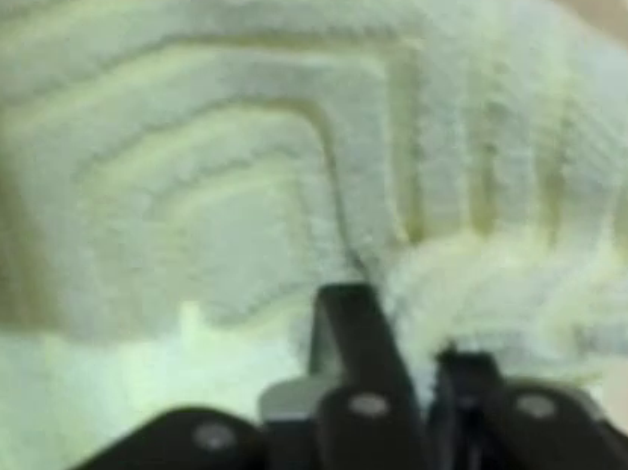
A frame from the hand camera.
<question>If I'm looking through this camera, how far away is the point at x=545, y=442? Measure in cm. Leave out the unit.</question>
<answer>13</answer>
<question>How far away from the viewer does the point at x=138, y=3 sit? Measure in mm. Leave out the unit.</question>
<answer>163</answer>
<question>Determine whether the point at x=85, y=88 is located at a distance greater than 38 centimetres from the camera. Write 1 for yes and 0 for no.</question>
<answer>0</answer>
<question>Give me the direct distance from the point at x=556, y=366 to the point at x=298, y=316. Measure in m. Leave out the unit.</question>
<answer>0.04</answer>
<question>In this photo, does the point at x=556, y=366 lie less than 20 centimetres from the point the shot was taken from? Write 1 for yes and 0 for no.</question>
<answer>1</answer>
